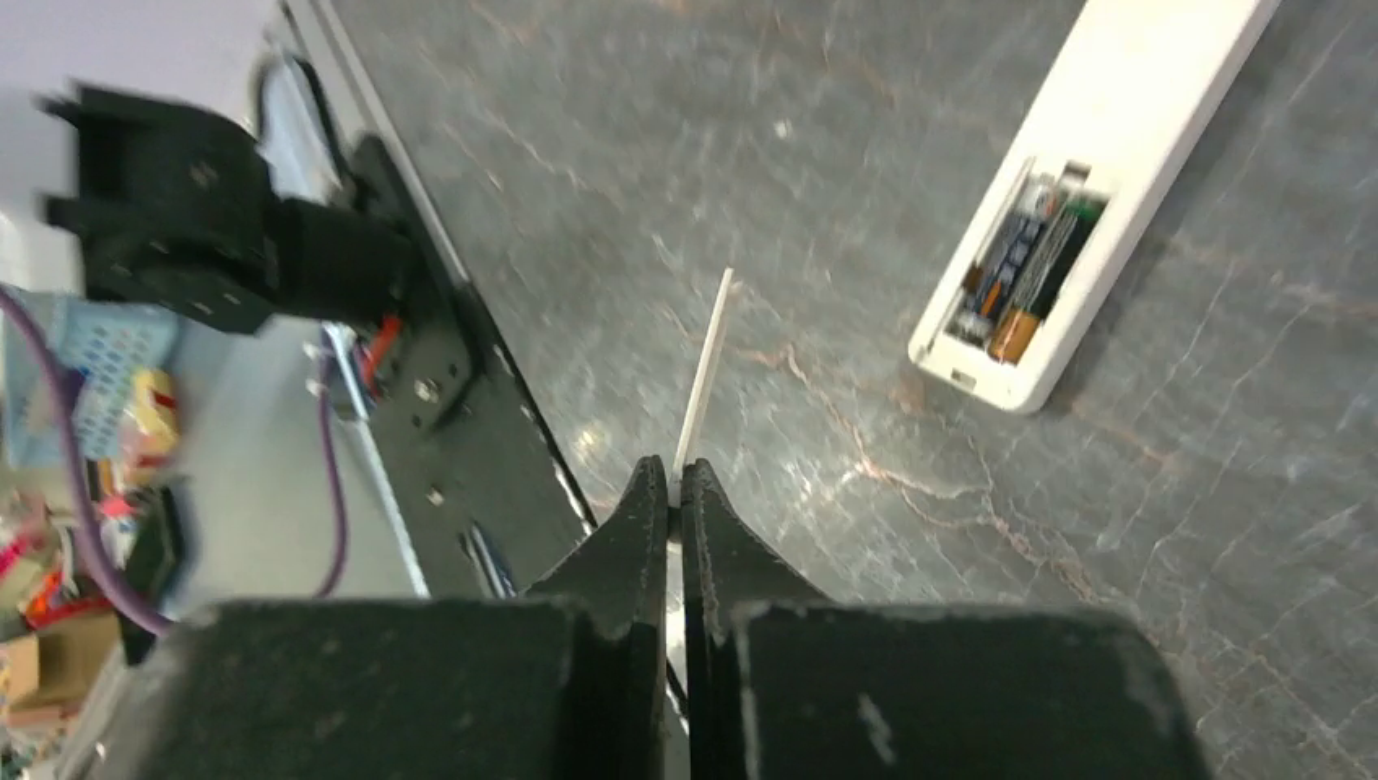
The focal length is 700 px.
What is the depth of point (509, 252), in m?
0.34
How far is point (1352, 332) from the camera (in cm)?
15.3
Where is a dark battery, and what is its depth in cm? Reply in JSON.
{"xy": [1050, 267], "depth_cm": 17.4}
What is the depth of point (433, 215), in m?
0.39
